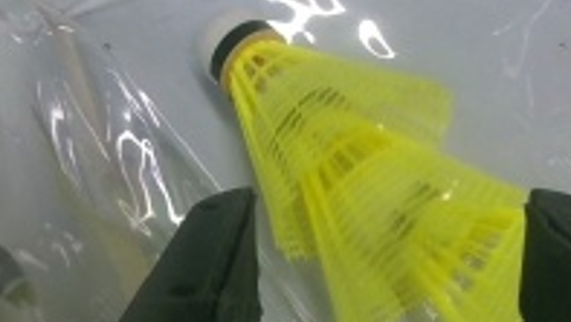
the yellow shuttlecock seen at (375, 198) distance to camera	0.18m
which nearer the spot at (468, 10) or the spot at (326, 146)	the spot at (326, 146)
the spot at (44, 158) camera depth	0.22m
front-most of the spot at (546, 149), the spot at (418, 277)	the spot at (418, 277)
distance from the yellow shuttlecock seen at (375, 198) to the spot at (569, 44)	0.10m
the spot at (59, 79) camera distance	0.23m
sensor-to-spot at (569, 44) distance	0.22m
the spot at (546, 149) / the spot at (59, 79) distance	0.17m
